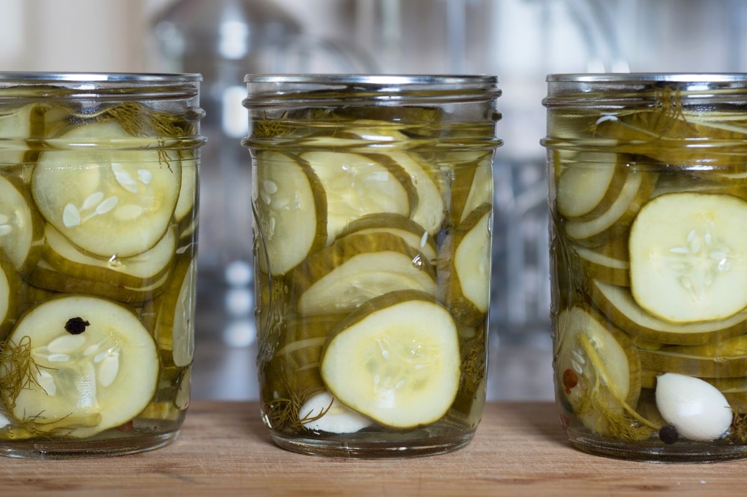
How long is the glass jar located at (373, 260) in actual size, in centimetres? -> 12.5
Longest visible extent of the jar mouth located at (365, 89), in centimetres? -> 8.2
What does the glass jar located at (373, 260) measure across, in centimetres? -> 7.7
